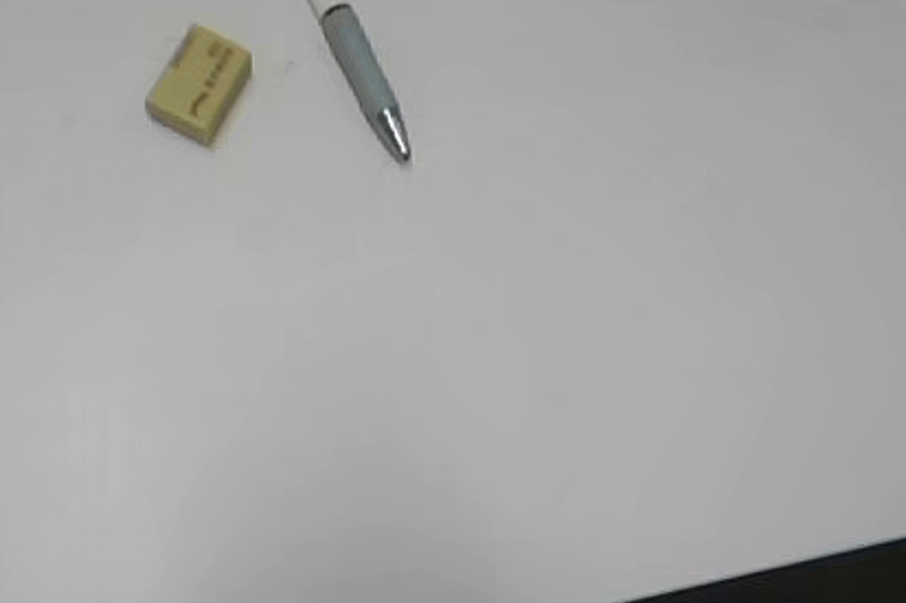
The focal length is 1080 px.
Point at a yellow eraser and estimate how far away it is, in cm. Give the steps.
Pixel: (202, 77)
Endpoints: (174, 127), (225, 40)
Size in the image = √((225 - 174)² + (127 - 40)²) = 101 px
True size ≈ 3.3 cm
Depth = focal length × true size / size in the image = 1080 × 3.3 / 101 = 35.3 cm
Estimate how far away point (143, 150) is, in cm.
34.4
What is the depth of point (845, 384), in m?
0.37
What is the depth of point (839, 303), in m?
0.37
